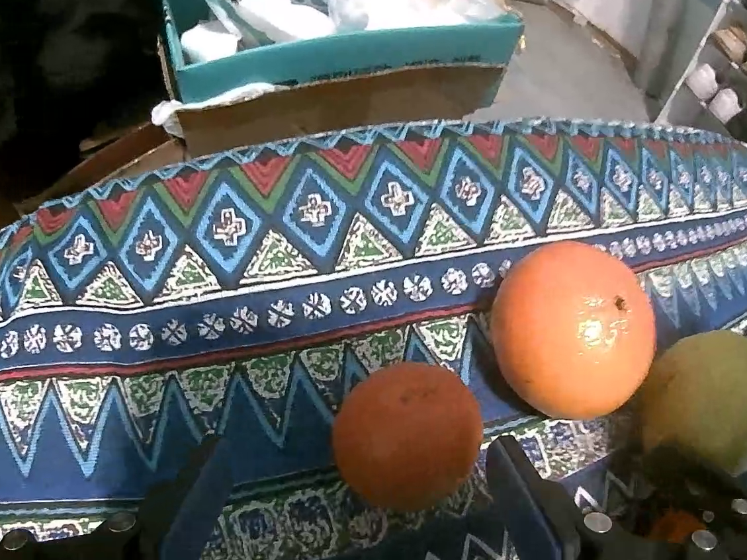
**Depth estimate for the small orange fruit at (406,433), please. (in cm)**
10.6

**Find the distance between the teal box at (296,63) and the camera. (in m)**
0.278

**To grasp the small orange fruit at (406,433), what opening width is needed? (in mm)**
44

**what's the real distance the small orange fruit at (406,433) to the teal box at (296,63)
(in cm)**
30.8

